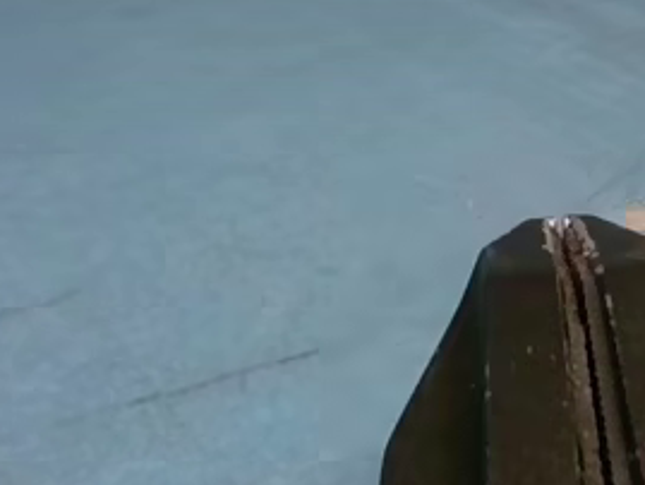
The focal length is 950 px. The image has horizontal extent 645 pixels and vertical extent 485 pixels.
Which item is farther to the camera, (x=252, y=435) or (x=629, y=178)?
(x=629, y=178)

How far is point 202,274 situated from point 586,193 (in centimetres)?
12.2

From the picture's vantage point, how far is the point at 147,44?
38.9 centimetres

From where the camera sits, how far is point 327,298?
0.830 ft

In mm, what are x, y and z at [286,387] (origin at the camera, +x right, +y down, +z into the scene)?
(-7, 33, 226)

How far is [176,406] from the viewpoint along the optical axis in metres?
0.222

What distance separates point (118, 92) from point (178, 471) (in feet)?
0.598

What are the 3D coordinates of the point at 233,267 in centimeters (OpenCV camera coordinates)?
(-2.3, 0.6, 26.4)

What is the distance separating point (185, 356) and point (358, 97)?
14.9cm

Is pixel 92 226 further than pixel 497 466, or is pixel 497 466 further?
pixel 92 226

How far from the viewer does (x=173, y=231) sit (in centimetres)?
27.9

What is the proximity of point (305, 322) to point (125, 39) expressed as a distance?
0.192 metres

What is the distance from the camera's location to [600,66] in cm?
38.0

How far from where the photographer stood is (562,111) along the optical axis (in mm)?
343

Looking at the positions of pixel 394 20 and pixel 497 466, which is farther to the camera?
pixel 394 20

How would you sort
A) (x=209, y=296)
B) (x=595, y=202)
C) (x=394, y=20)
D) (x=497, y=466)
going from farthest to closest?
1. (x=394, y=20)
2. (x=595, y=202)
3. (x=209, y=296)
4. (x=497, y=466)

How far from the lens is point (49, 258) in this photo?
0.882 ft

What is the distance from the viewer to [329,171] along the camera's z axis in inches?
12.09

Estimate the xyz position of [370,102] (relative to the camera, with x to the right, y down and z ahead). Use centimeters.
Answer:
(1.8, -5.2, 34.9)

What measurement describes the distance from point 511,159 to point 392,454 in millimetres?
250

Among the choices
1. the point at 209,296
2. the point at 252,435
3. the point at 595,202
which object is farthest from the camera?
the point at 595,202

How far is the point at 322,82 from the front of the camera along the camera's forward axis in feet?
1.189

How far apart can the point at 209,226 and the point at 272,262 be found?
0.026 metres
